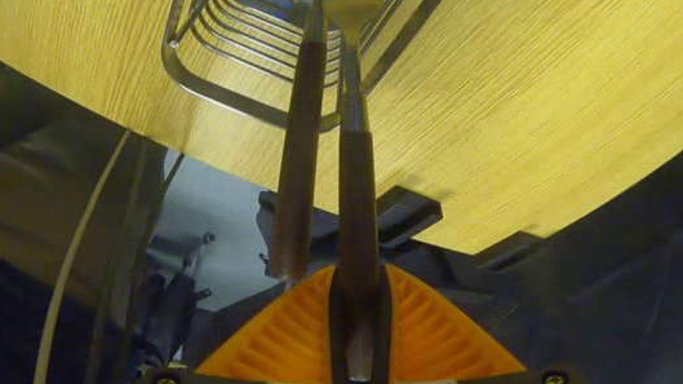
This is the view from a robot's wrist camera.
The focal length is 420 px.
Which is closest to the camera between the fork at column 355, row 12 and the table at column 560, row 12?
the fork

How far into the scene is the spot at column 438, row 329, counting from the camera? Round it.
approximately 11 cm

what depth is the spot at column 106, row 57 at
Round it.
approximately 25 cm

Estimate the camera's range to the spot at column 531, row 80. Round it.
approximately 24 cm

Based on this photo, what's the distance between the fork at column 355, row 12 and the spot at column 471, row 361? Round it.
approximately 15 cm

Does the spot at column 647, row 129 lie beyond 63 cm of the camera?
no

